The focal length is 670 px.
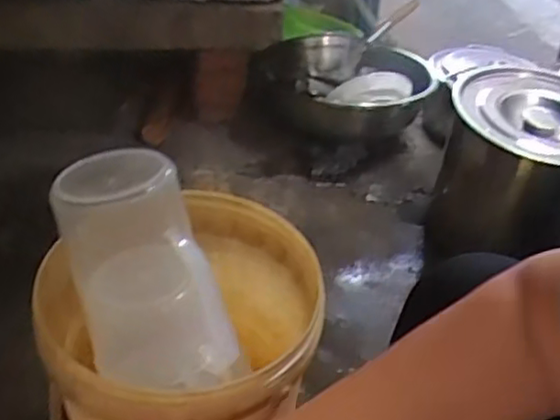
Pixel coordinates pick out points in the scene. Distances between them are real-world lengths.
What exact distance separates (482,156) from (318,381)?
17.51 inches

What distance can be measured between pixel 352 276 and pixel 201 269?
0.587 meters

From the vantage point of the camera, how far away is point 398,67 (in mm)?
1360

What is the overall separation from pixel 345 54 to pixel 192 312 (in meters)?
0.789

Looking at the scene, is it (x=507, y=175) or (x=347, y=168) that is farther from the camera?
(x=347, y=168)

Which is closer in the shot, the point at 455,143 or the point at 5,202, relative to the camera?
the point at 455,143

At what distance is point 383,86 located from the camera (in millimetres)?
1290

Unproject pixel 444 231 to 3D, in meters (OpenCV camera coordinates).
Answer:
(0.289, 0.038, 1.164)

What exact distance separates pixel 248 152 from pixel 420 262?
17.37 inches

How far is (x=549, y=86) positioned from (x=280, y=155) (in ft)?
1.774

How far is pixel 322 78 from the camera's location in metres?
1.308

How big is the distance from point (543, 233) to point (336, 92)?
474 mm

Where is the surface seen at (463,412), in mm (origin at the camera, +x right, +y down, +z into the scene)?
(109, 120, 393)

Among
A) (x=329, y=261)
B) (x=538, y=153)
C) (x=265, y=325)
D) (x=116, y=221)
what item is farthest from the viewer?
(x=329, y=261)

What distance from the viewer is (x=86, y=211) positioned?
594 millimetres

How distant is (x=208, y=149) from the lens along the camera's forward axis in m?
1.430

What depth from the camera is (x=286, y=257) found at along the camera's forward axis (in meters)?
0.794

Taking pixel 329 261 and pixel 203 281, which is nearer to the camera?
pixel 203 281

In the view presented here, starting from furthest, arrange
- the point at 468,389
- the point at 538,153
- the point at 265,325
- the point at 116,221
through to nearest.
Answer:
the point at 538,153, the point at 265,325, the point at 116,221, the point at 468,389

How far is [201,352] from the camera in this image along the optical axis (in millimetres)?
673

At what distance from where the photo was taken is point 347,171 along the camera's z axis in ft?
4.425

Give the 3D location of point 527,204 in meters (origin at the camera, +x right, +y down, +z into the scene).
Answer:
(0.400, -0.008, 1.069)

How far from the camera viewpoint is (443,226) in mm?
1164
